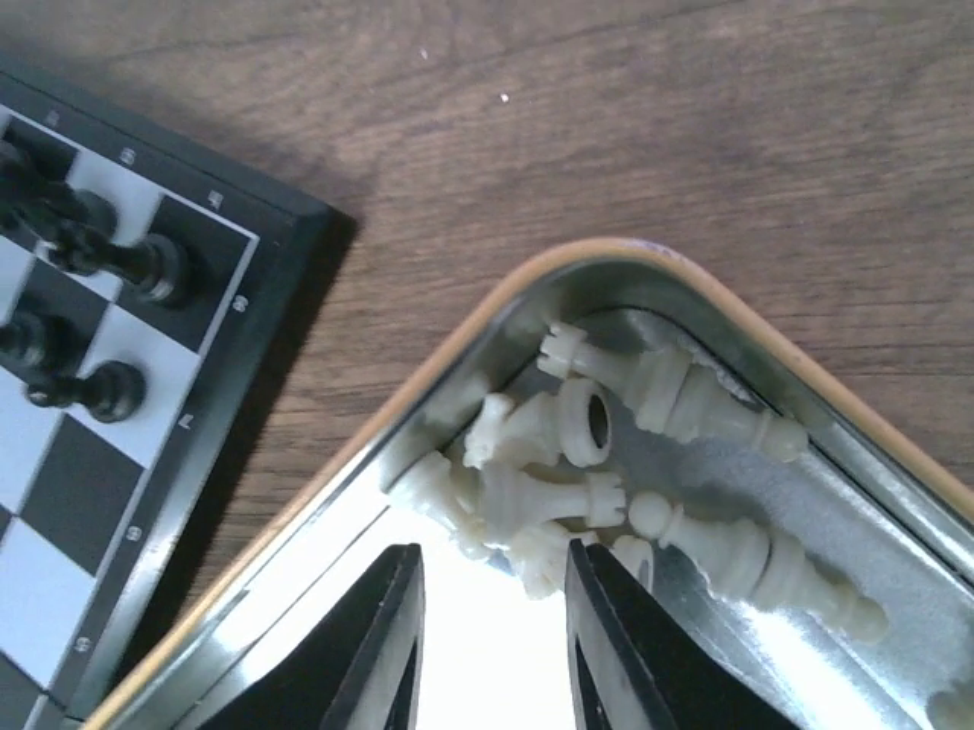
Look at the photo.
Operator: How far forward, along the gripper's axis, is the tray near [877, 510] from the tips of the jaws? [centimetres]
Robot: About 1.8 centimetres
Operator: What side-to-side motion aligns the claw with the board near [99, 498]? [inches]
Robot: Left by 3.9 inches
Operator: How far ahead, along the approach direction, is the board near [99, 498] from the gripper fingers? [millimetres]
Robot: About 48 millimetres
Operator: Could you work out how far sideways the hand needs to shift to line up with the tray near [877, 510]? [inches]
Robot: Right by 2.9 inches
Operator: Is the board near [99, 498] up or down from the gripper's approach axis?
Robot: Down
